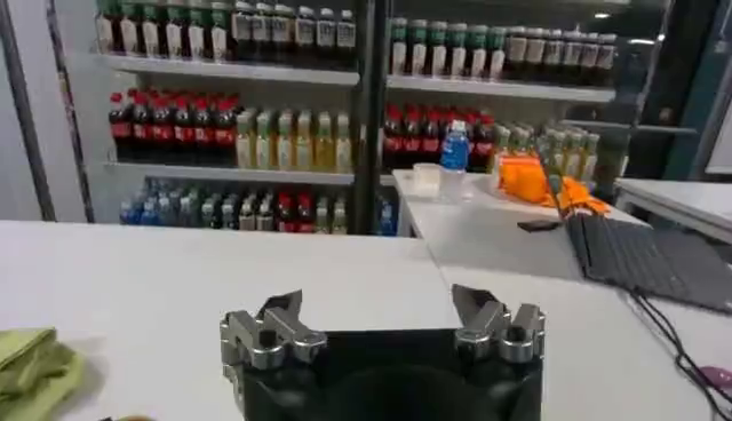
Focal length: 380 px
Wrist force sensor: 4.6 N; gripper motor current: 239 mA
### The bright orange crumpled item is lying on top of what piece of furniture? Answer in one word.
Table

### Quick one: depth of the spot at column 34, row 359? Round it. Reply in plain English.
About 34 cm.

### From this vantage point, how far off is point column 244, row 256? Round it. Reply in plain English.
Roughly 62 cm.

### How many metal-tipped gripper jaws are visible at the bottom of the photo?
There are two gripper jaws.

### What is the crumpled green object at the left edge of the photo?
It is a piece of cloth.

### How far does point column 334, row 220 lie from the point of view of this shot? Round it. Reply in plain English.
The depth is 148 cm.

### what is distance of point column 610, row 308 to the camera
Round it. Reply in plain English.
Around 55 cm.

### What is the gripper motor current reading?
239 mA

